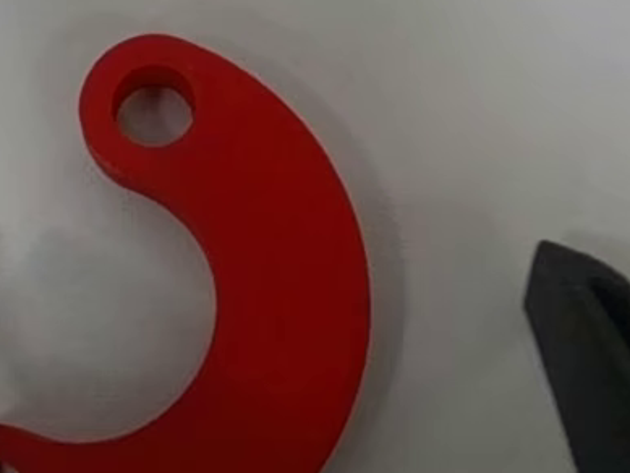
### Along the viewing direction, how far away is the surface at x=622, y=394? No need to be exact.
10 cm.

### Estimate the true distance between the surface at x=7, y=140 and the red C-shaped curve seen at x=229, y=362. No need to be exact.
Close to 4 cm.

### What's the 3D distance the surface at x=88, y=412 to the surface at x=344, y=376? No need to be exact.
Looks like 3 cm.

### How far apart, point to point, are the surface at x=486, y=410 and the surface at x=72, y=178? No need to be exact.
Best guess: 6 cm.

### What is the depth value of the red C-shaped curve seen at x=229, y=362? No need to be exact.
I'd estimate 12 cm.

